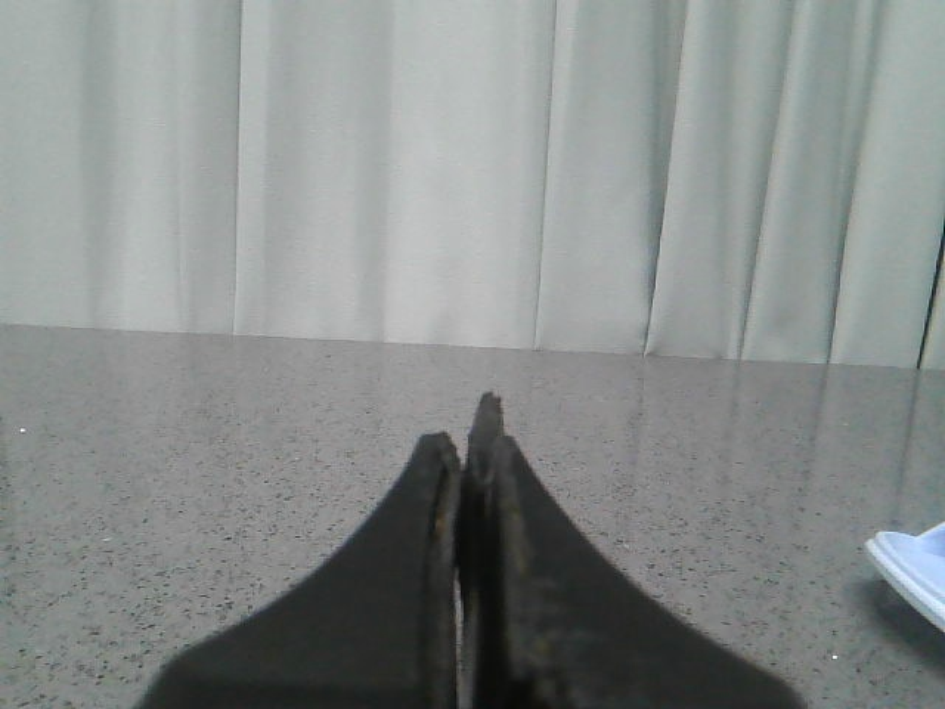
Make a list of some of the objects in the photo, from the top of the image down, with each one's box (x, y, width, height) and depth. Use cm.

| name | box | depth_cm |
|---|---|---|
| white curtain | [0, 0, 945, 368] | 73.3 |
| light blue plate | [865, 523, 80, 108] | 30.3 |

